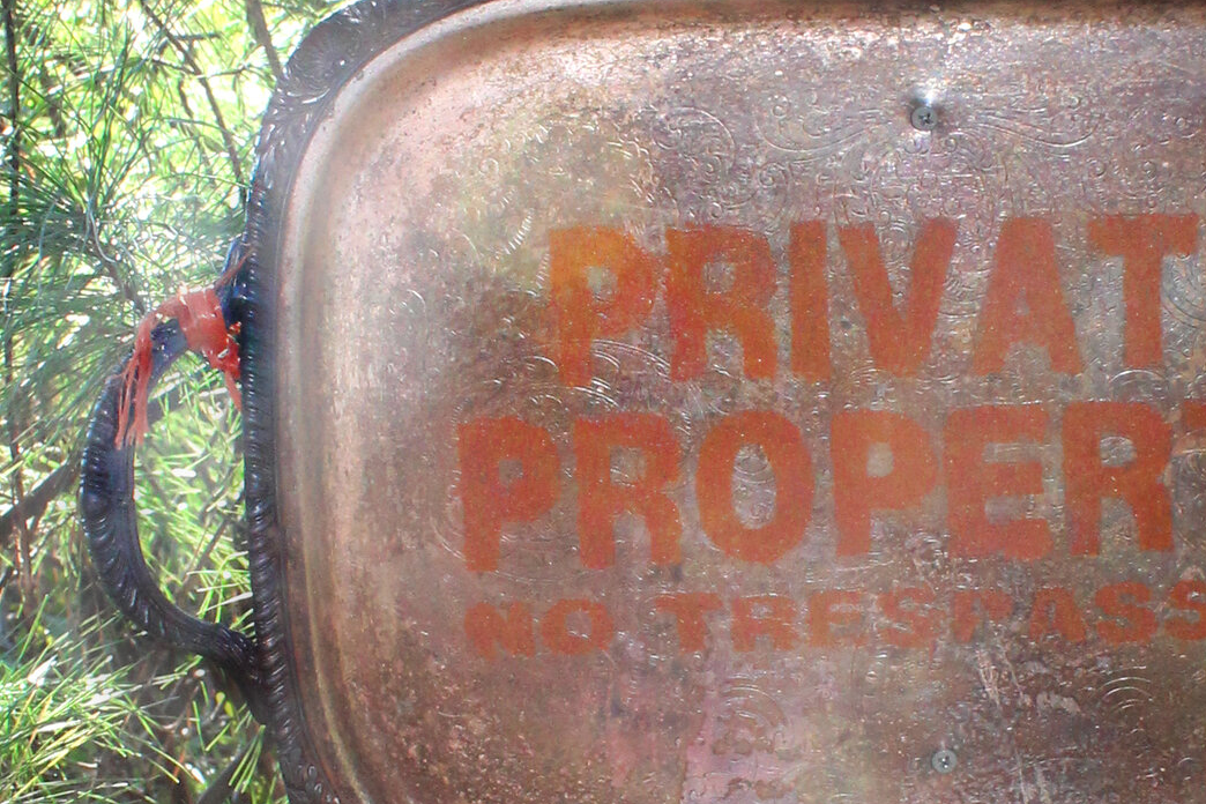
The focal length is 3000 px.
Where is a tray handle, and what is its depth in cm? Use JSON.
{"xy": [118, 488], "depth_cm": 91.9}
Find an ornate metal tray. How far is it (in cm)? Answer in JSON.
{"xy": [932, 449], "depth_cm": 89.4}
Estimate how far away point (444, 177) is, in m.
0.901
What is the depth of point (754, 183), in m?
0.891
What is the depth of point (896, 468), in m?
0.894
